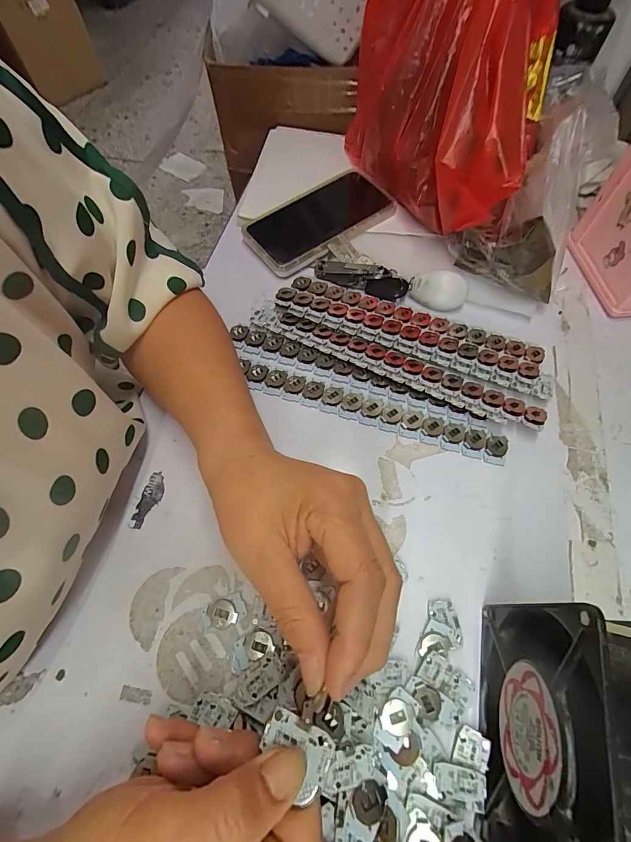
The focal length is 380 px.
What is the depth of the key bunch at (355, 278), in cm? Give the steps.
Opposite edges: (316, 263), (407, 291)
True size ≈ 9.8 cm
Apparent size = √((407 − 316)² + (291 − 263)²) = 95 px
Distance = focal length × true size ÷ apparent size = 380 × 9.8 ÷ 95 = 39.2 cm
